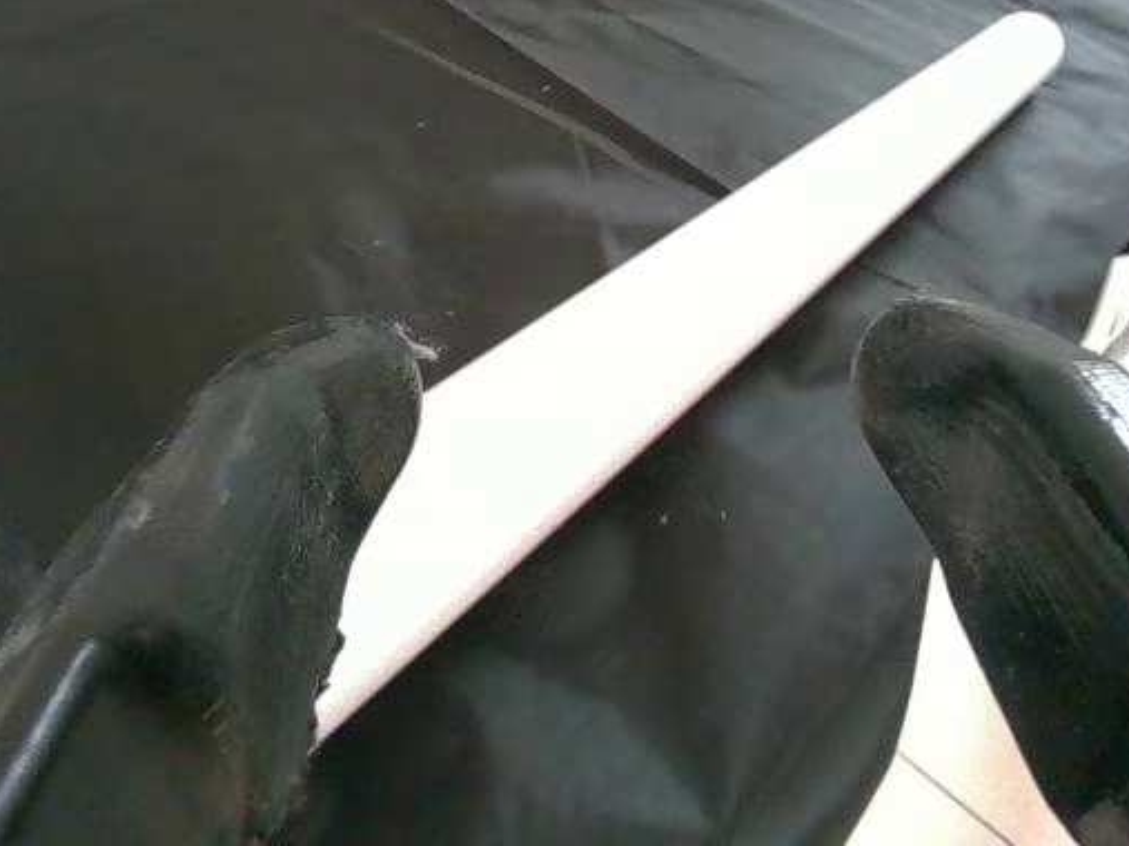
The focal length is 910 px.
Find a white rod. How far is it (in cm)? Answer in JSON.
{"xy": [735, 257], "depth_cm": 22.2}
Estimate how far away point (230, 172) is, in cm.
24.1
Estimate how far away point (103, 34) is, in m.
0.29
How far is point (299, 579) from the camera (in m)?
0.07
